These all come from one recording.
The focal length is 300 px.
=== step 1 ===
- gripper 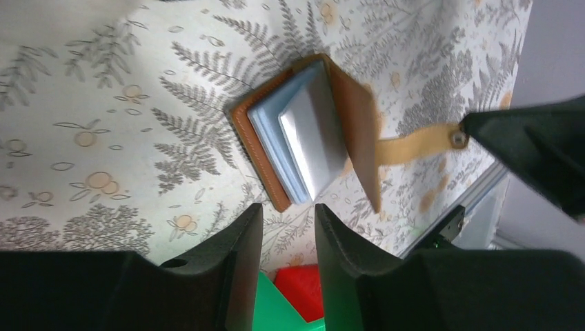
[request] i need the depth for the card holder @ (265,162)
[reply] 21.8 centimeters.
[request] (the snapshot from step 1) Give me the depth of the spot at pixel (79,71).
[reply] 14.0 centimeters.
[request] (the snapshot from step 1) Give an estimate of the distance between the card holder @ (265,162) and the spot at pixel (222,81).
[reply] 6.5 centimeters.
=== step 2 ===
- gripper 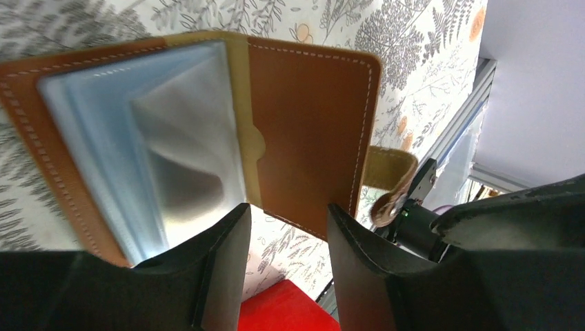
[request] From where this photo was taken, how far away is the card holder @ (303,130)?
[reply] 13.7 centimeters.
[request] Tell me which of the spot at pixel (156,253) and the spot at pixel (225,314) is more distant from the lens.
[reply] The spot at pixel (156,253).
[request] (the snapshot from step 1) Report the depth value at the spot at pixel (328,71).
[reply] 21.8 centimeters.
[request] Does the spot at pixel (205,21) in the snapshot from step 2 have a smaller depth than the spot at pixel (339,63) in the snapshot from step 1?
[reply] Yes.
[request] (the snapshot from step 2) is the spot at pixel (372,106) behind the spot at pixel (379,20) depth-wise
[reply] No.
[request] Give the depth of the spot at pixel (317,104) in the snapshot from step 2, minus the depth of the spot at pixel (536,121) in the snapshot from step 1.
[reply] -5.2 centimeters.
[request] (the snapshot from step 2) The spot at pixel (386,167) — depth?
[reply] 13.2 centimeters.
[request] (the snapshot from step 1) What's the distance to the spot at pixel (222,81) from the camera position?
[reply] 18.4 centimeters.
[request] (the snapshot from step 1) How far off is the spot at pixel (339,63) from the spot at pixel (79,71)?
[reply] 17.3 centimeters.
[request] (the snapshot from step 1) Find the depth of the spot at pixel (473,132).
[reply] 18.5 centimeters.
